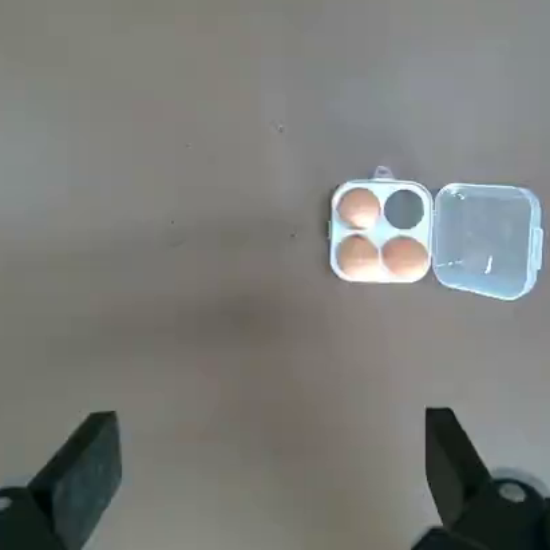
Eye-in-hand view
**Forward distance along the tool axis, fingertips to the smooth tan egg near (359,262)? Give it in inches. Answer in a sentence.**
In the gripper's forward direction, the gap from the tips to the smooth tan egg near (359,262) measures 14.2 inches.

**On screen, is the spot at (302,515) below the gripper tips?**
Yes.

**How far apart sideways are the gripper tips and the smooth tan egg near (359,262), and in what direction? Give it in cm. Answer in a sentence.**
Centering the tool tip on the smooth tan egg near (359,262) calls for a sideways translation of 6.1 centimetres right.

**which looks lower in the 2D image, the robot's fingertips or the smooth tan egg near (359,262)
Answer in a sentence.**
The robot's fingertips are lower in the 2D image.

